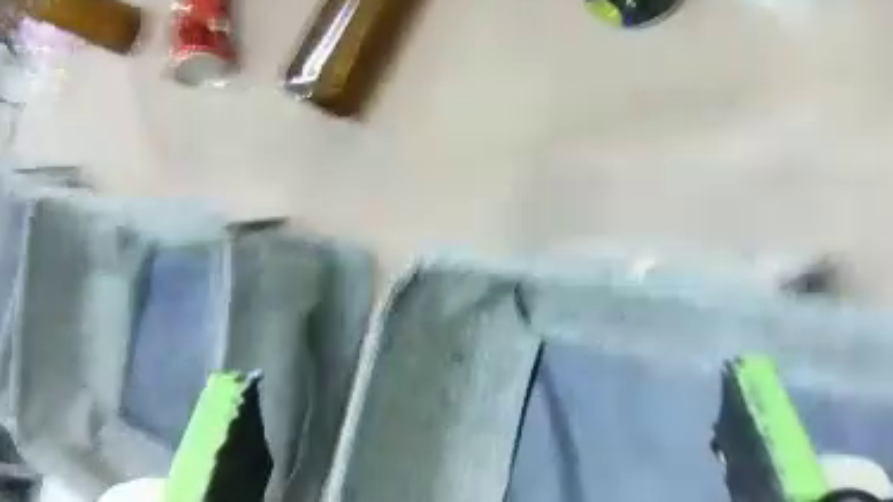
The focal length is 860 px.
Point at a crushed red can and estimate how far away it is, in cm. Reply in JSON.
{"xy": [205, 55], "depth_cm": 67.7}
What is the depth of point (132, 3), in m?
0.87
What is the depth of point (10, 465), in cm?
209.6
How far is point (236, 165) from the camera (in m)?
0.66
